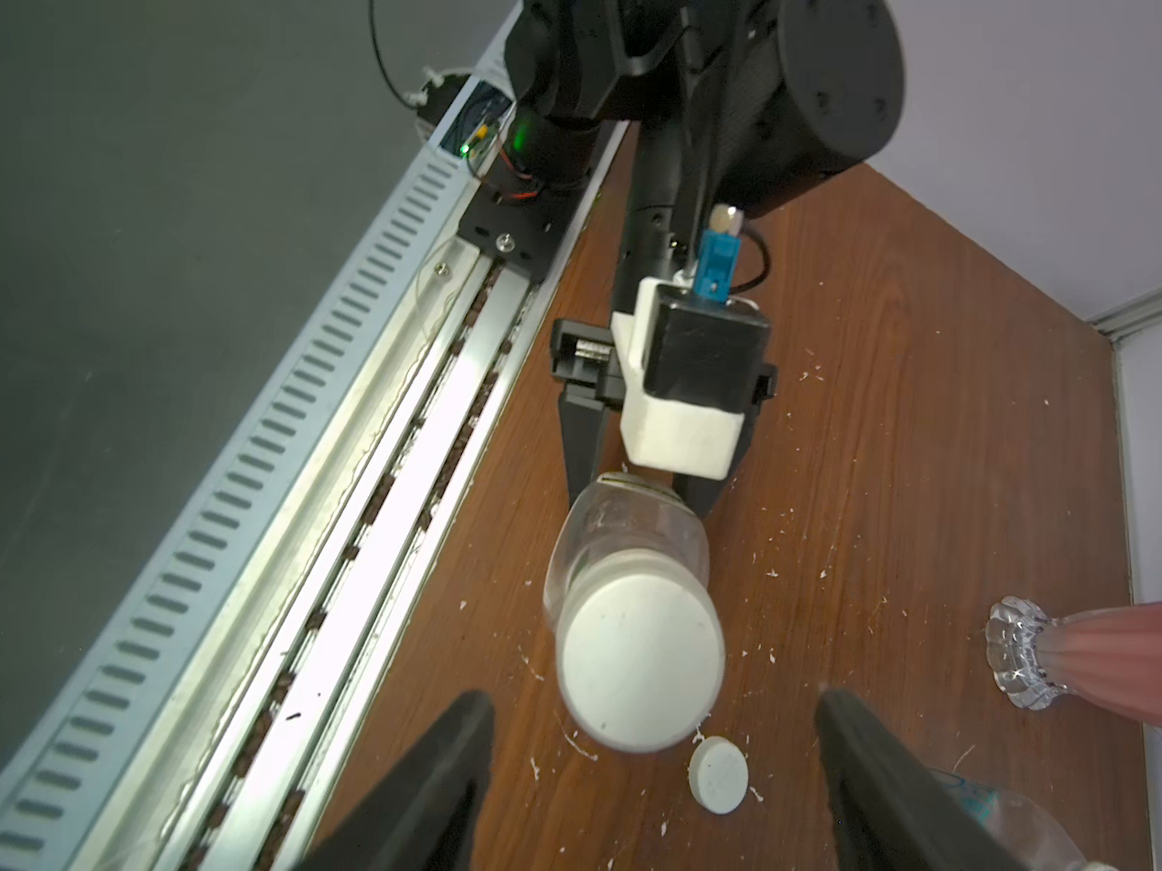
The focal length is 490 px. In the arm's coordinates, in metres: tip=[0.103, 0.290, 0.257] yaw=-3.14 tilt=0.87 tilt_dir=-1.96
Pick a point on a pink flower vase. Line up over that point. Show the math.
Pink flower vase: pixel (1123, 649)
Going straight down, the gripper lands at: (608, 703)
Offset right in the image ≈ 0.434 m
Offset up in the image ≈ -0.002 m
Image right, in the arm's axes = (cos(yaw), sin(yaw)) = (cos(-3.14), sin(-3.14)) = (-1.000, -0.002)
Image up, in the arm's axes = (-sin(yaw), cos(yaw)) = (0.002, -1.000)
Move = offset right × image right + offset up × image up = 0.434 × (-1.000, -0.002) + (-0.002) × (0.002, -1.000) = (-0.434, 0.001) m
New position = tip + move = (0.103, 0.290) + (-0.434, 0.001) = (-0.331, 0.291) m
Distance to move = √((-0.434)² + 0.001²) = 0.434 m
Already lined up (within 0.02 m)? 0.434 ≥ 0.02, so no
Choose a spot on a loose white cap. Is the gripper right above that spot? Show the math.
Loose white cap: pixel (720, 775)
Going straight down, the gripper lands at: (608, 703)
Offset right in the image ≈ 0.169 m
Offset up in the image ≈ -0.080 m
Image right, in the arm's axes = (cos(yaw), sin(yaw)) = (cos(-3.14), sin(-3.14)) = (-1.000, -0.002)
Image up, in the arm's axes = (-sin(yaw), cos(yaw)) = (0.002, -1.000)
Move = offset right × image right + offset up × image up = 0.169 × (-1.000, -0.002) + (-0.080) × (0.002, -1.000) = (-0.169, 0.080) m
New position = tip + move = (0.103, 0.290) + (-0.169, 0.080) = (-0.066, 0.370) m
Distance to move = √((-0.169)² + 0.080²) = 0.187 m
Lined up (within 0.02 m)? 0.187 ≥ 0.02, so no
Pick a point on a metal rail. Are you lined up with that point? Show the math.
Metal rail: pixel (368, 451)
Going straight down, the gripper lands at: (608, 703)
Offset right in the image ≈ -0.079 m
Offset up in the image ≈ 0.107 m
Image right, in the arm's axes = (cos(yaw), sin(yaw)) = (cos(-3.14), sin(-3.14)) = (-1.000, -0.002)
Image up, in the arm's axes = (-sin(yaw), cos(yaw)) = (0.002, -1.000)
Move = offset right × image right + offset up × image up = -0.079 × (-1.000, -0.002) + 0.107 × (0.002, -1.000) = (0.079, -0.107) m
New position = tip + move = (0.103, 0.290) + (0.079, -0.107) = (0.182, 0.183) m
Distance to move = √(0.079² + (-0.107)²) = 0.133 m
Lined up (within 0.02 m)? 0.133 ≥ 0.02, so no
